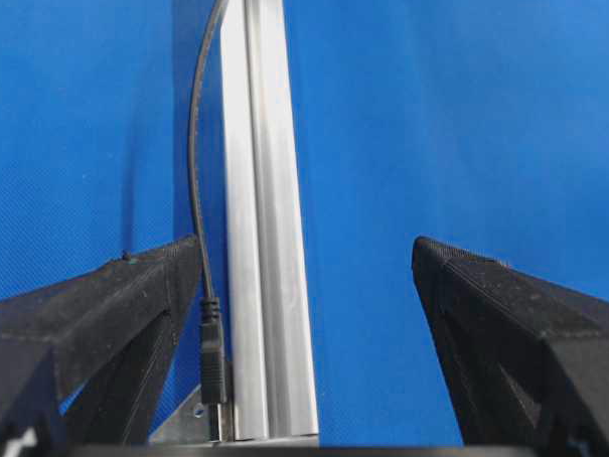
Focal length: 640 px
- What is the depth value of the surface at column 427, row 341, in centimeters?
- 28.0 cm
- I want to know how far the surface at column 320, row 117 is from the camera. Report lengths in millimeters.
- 316 mm
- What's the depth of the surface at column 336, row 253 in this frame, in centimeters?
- 29.1 cm
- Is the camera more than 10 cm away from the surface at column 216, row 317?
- yep
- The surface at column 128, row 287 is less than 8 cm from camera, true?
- nope
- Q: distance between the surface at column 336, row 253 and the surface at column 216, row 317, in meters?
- 0.073 m
